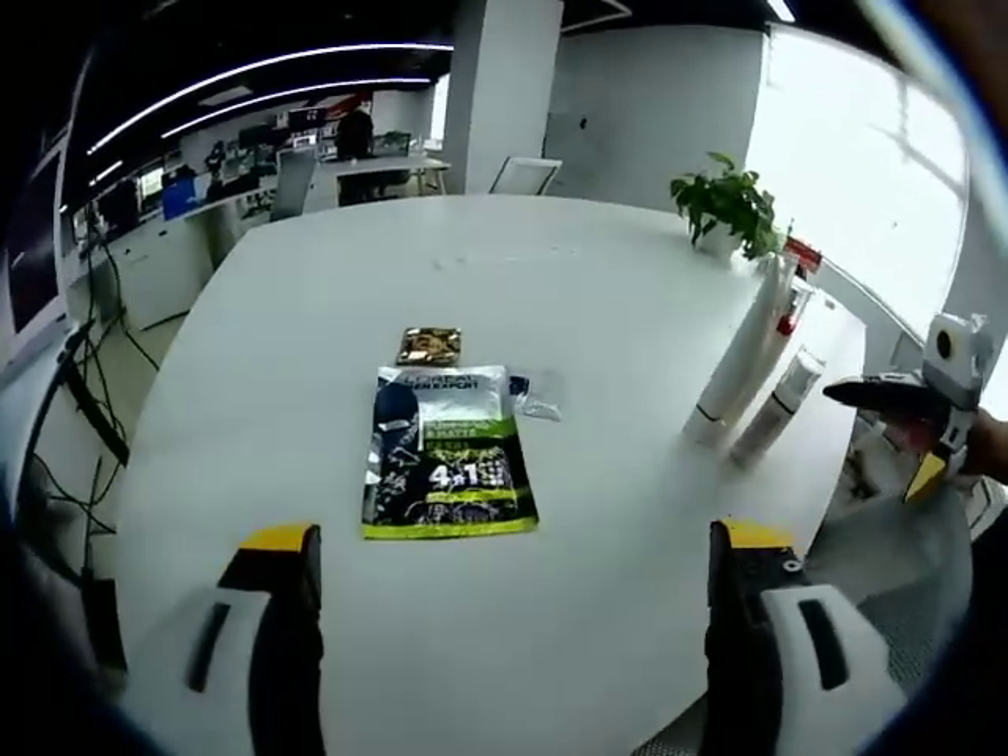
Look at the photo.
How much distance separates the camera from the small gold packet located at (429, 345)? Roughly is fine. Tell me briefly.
That's 34 centimetres.
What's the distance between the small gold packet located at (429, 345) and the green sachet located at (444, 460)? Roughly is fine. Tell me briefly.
15 centimetres or so.
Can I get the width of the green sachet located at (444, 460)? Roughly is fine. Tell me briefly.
Around 12 centimetres, I'd say.
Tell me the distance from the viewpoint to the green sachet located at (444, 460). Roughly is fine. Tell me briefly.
Roughly 24 centimetres from the viewpoint.
